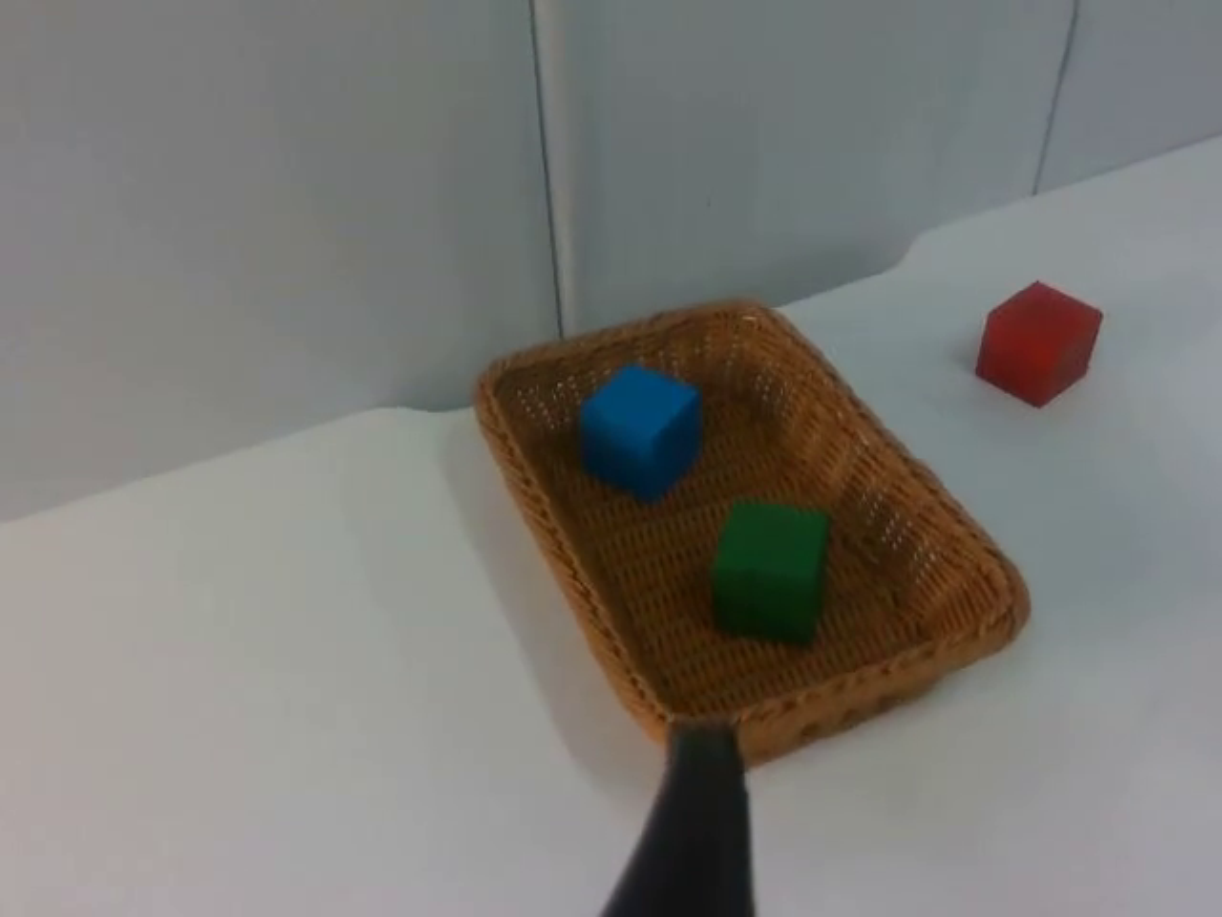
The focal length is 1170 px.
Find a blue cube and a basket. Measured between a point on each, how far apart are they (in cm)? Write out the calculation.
Blue cube: at (636, 432), depth ≈ 63.1 cm
Basket: at (862, 690), depth ≈ 49.8 cm
Difference in the image plane ≈ 14.8 cm
Depth difference = 63.1 − 49.8 = 13.3 cm
Distance = √(difference in the image plane² + depth difference²) = √(14.8² + 13.3²) = 19.9 cm
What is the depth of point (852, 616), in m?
0.60
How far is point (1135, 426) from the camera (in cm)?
71.2
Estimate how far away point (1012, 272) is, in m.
0.84
